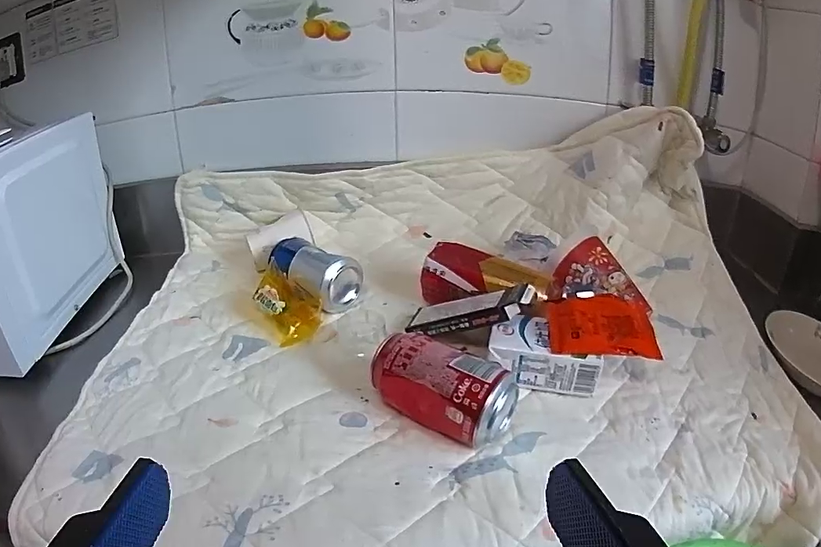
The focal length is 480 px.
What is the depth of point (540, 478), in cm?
34.1
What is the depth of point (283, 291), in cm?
51.1
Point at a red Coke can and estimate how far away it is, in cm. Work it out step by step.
Location: (456, 393)
Edge pixels: (425, 426), (459, 350)
Size in pixels = √((459 − 425)² + (426 − 350)²) = 83 px
Actual size ≈ 6.5 cm
Depth = focal length × actual size ÷ size in pixels = 480 × 6.5 ÷ 83 = 37.6 cm
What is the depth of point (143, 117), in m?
0.63
